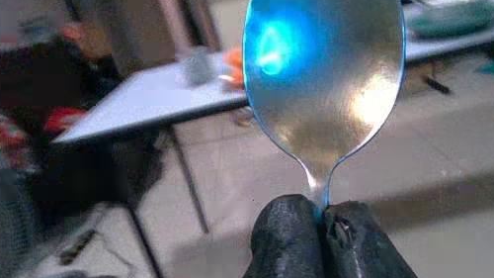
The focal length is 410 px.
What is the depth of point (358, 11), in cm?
10.9
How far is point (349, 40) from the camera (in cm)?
11.0
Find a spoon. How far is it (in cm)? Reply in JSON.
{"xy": [323, 51], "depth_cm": 11.1}
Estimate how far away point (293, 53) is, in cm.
11.3
